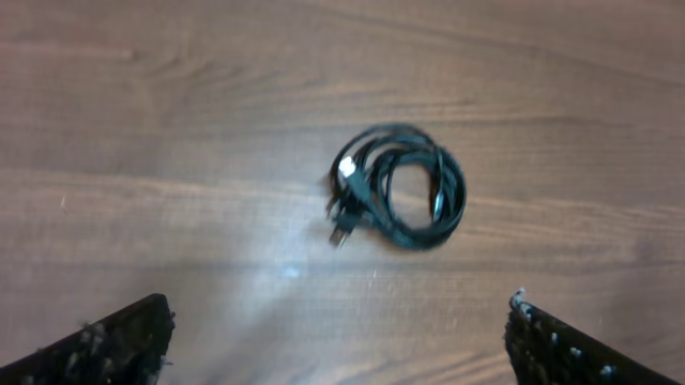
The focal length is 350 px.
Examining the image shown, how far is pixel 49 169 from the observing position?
0.282 m

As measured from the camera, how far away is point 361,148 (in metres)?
0.365

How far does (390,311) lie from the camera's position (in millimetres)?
335

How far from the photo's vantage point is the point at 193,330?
28.5cm

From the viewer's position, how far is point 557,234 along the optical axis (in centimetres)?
41.3

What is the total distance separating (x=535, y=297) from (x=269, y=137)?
1.107 feet

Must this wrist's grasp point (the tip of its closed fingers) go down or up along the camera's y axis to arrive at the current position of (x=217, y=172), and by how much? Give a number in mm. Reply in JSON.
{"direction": "up", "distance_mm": 52}

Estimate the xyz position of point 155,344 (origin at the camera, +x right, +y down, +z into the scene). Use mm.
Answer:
(-48, 39, 88)

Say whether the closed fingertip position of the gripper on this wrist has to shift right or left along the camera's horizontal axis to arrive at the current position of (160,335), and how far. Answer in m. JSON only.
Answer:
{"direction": "left", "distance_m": 0.047}

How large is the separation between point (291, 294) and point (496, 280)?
22.1 centimetres

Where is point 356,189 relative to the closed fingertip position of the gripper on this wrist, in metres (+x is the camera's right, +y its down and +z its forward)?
(0.013, -0.037, 0.217)

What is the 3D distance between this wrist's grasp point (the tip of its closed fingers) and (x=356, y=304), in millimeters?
244

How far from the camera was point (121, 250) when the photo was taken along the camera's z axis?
0.283m

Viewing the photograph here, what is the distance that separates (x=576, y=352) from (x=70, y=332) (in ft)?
1.077

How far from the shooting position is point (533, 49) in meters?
0.473

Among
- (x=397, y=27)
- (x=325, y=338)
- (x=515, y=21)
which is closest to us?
(x=325, y=338)

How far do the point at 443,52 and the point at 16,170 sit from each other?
0.442 metres

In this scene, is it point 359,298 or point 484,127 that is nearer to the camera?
point 359,298

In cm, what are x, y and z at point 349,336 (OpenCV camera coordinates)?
(0.5, 13.2, 31.9)

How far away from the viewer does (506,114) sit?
1.420 ft

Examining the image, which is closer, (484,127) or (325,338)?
(325,338)

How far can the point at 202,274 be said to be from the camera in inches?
11.68

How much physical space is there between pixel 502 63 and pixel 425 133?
0.542 ft

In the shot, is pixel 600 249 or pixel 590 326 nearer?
pixel 590 326

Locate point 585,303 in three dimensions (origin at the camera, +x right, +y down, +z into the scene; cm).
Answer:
(28.4, 12.9, 40.3)

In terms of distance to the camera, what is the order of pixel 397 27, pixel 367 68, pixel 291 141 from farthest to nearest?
pixel 397 27, pixel 367 68, pixel 291 141

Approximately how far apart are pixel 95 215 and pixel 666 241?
66.3 centimetres
